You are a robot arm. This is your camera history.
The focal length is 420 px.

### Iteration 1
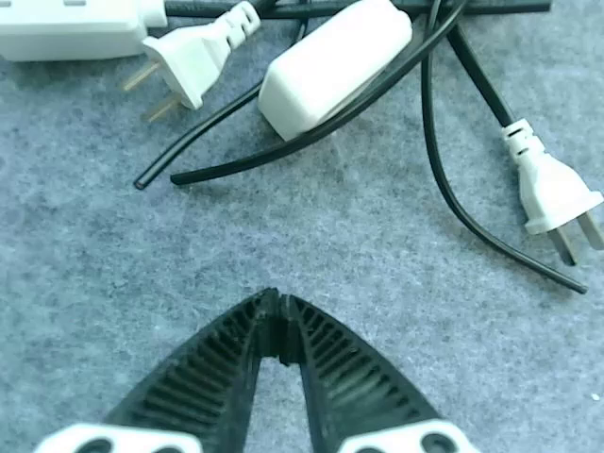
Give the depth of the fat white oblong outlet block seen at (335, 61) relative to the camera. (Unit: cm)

About 12.5 centimetres.

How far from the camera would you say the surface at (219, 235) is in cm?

About 14.7 centimetres.

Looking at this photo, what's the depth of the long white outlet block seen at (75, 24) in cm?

About 14.1 centimetres.


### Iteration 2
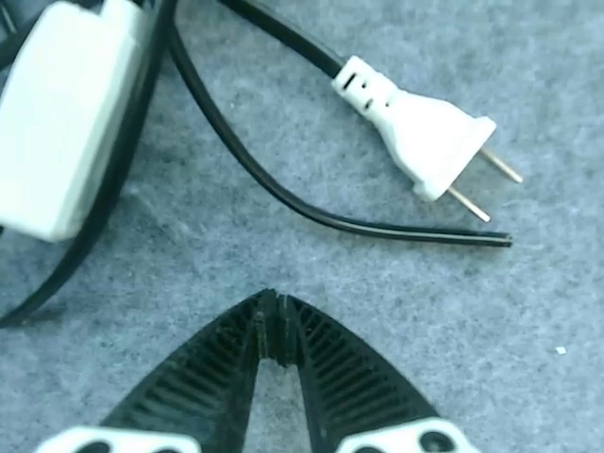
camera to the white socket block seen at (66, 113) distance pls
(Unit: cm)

About 9.6 centimetres.

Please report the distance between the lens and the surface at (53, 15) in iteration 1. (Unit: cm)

About 14.0 centimetres.

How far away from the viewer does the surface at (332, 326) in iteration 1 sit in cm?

About 11.1 centimetres.

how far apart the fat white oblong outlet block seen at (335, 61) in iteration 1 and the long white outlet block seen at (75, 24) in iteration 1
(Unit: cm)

About 8.9 centimetres.

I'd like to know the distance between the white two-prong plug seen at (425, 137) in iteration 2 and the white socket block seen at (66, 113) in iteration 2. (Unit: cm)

About 8.8 centimetres.

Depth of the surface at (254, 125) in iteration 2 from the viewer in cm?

About 12.8 centimetres.

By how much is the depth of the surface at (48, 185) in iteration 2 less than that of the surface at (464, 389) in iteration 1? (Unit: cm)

5.0 centimetres.

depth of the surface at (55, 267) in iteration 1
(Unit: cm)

About 14.0 centimetres.

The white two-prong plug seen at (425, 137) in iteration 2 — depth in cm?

About 11.6 centimetres.

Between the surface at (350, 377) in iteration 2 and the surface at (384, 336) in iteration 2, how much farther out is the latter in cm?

About 4.0 centimetres.

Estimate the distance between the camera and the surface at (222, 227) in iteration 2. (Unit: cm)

About 13.0 centimetres.

